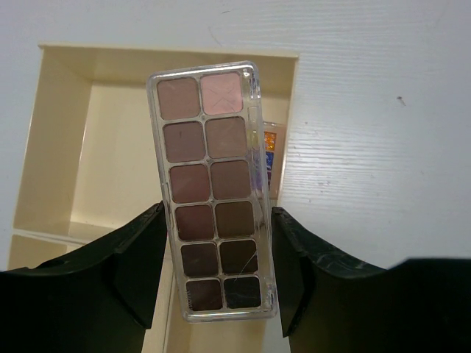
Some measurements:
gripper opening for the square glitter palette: 2in
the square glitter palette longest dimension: 5in
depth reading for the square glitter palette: 5in
